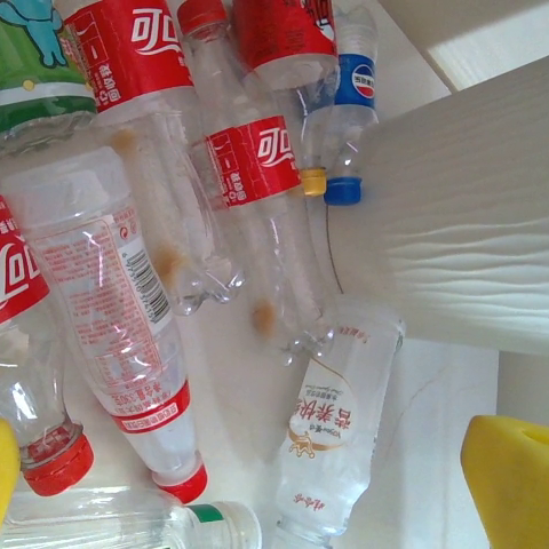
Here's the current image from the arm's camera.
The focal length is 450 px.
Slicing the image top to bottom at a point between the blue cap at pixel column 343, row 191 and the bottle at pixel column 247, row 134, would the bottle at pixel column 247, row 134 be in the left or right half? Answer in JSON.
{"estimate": "left"}
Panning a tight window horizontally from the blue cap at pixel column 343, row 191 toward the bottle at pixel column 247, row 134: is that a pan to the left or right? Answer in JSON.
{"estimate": "left"}
